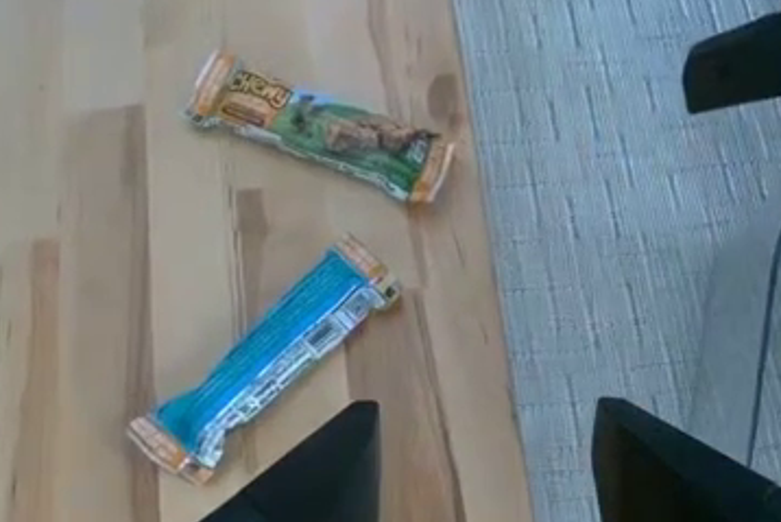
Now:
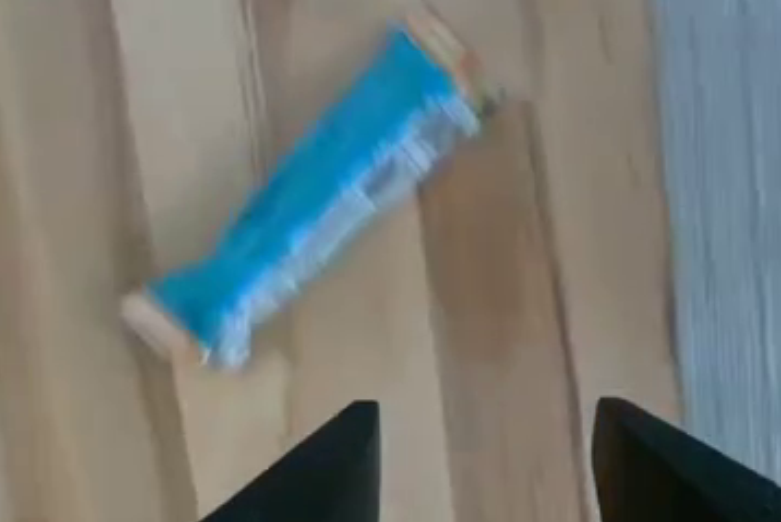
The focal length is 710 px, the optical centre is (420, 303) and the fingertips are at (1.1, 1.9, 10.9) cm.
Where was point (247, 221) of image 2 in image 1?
[229, 360]
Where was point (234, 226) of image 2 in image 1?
[219, 363]
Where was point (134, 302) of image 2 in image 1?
[138, 422]
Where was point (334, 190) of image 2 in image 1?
[289, 338]
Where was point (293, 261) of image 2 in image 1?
[259, 385]
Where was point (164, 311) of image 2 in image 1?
[161, 425]
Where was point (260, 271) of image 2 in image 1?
[237, 391]
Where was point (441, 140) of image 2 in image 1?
[360, 311]
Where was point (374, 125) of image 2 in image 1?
[317, 300]
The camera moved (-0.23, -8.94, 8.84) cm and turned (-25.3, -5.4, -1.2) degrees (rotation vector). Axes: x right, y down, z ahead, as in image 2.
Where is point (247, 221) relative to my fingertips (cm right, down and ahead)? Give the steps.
In image 1: (229, 360)
Lens distortion: small
Corrected for the turn = (229, 360) rotated by (25.3, 5.4, 1.2) degrees = (292, 33)
Shift in y = 33 - 221 = -188 px
Pixels from centre = 33 - 303 = -270 px
Depth = (focal length * move down - pixels from centre * move ahead) / shift = (710 * (-8.94) - (-270) * 8.84) / (-188) = (-6347.4 - (-2386.8)) / (-188) = -3960.6 / (-188) = 21.1 cm
Right of the camera = (x - centre x) * depth / focal length = (247 - 420) * 21.1 / 710 = -5.1 cm
Down from the camera = (y - centre y) * depth / focal length = (221 - 303) * 21.1 / 710 = -2.4 cm
From the fingertips = (right, down, depth) - fingertips = (-5.1, -2.4, 21.1) - (1.1, 1.9, 10.9) = (-6.2, -4.3, 10.2) cm
Between the fingers? no
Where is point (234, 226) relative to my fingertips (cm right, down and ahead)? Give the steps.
In image 1: (219, 363)
Lens distortion: small
Corrected for the turn = (219, 363) rotated by (25.3, 5.4, 1.2) degrees = (282, 36)
Shift in y = 36 - 226 = -190 px
Pixels from centre = 36 - 303 = -267 px
Depth = (focal length * move down - pixels from centre * move ahead) / shift = (710 * (-8.94) - (-267) * 8.84) / (-190) = (-6347.4 - (-2360.28)) / (-190) = -3987.12 / (-190) = 21.0 cm
Right of the camera = (x - centre x) * depth / focal length = (234 - 420) * 21.0 / 710 = -5.5 cm
Down from the camera = (y - centre y) * depth / focal length = (226 - 303) * 21.0 / 710 = -2.3 cm
From the fingertips = (right, down, depth) - fingertips = (-5.5, -2.3, 21.0) - (1.1, 1.9, 10.9) = (-6.6, -4.2, 10.1) cm
Between the fingers? no
